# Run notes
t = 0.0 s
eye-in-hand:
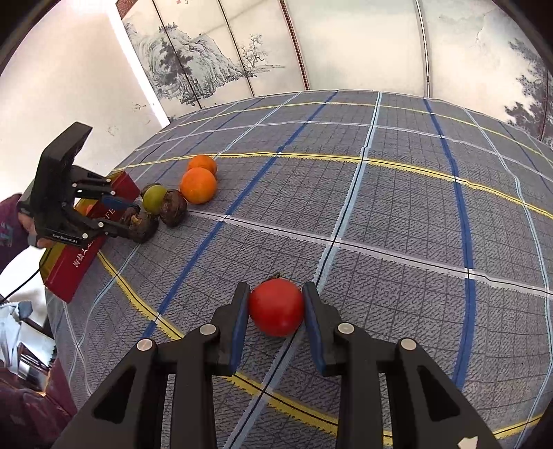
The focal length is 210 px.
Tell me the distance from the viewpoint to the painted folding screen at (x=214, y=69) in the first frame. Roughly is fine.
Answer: About 101 centimetres.
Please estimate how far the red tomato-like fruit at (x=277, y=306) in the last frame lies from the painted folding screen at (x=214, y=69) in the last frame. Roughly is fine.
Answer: About 147 centimetres.
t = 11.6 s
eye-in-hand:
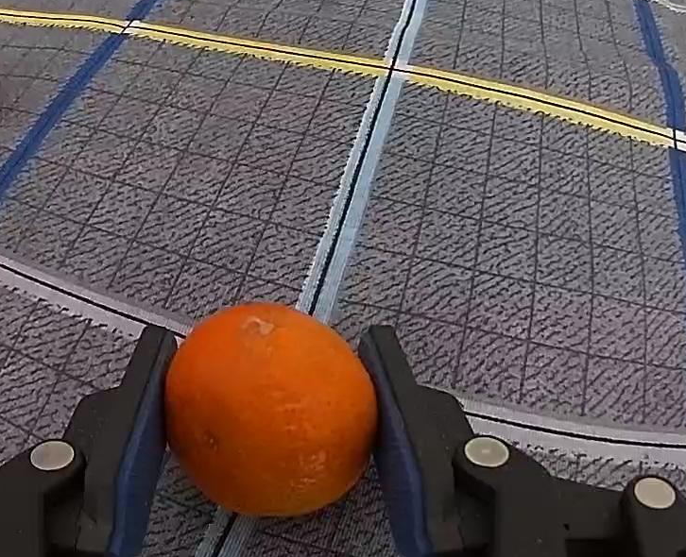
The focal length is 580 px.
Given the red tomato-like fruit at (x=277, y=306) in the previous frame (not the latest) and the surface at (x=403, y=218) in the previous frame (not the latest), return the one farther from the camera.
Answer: The surface at (x=403, y=218) in the previous frame (not the latest).
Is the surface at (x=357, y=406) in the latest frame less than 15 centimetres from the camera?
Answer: Yes.
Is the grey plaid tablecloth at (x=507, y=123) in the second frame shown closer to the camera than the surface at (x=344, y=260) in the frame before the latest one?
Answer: No.
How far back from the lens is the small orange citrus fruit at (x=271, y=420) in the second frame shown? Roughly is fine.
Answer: About 9 centimetres.
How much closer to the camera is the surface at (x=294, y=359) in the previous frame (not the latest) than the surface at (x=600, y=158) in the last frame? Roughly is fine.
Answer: 7 centimetres.
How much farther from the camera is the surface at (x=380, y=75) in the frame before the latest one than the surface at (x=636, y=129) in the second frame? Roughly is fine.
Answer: 37 centimetres.
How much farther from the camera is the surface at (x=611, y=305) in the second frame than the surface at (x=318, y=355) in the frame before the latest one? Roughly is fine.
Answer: 8 centimetres.
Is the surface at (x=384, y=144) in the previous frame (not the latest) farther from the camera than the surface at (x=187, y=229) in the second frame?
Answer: Yes.
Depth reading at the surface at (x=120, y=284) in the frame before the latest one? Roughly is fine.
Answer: About 18 centimetres.
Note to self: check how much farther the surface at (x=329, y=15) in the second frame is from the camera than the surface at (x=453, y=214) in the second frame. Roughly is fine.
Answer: About 5 centimetres.
